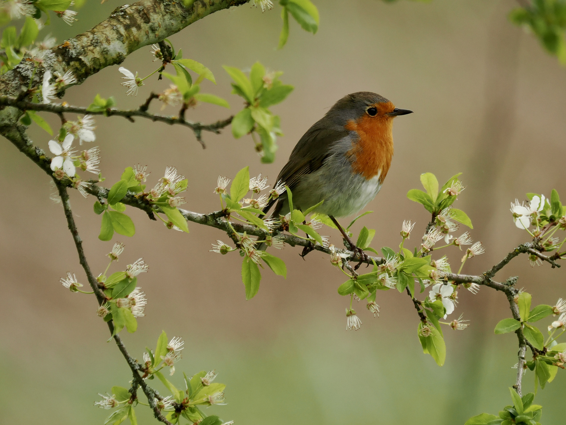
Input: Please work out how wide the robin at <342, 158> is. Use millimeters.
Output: 65 millimeters
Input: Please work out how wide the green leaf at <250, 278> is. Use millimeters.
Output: 9 millimeters
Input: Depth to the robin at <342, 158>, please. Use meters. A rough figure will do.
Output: I'd estimate 0.48 meters.
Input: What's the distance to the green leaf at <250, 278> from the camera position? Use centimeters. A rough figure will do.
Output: Its depth is about 34 centimeters.
